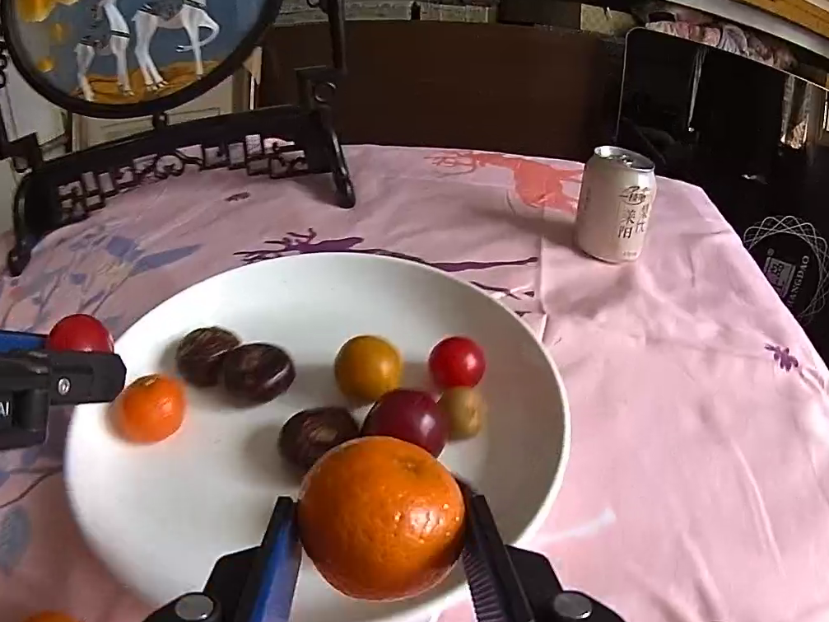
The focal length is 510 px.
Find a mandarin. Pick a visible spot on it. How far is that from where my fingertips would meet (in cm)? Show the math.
Where the fingertips would meet: at (389, 522), depth ≈ 12.9 cm
Mandarin: at (380, 512), depth ≈ 10.6 cm
Ahead = object depth - fingertip depth = 10.6 - 12.9 = -2.3 cm
Right of the fingertips ≈ -0.2 cm
Down from the fingertips ≈ -0.9 cm
Distance = √(ahead² + right² + down²) = √((-2.3)² + (-0.2)² + (-0.9)²) = 2.5 cm
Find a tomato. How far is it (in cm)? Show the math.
Position in the image: (458, 363)
Edges: (428, 363), (485, 360)
Apparent size = √((485 - 428)² + (363 - 360)²) = 57 px
Physical size ≈ 3.0 cm
Depth = focal length × physical size / apparent size = 510 × 3.0 / 57 = 26.8 cm
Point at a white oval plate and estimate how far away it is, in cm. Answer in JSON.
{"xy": [174, 505], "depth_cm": 23.0}
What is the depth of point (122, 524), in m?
0.207
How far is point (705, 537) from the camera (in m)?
0.206
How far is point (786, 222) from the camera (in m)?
0.836
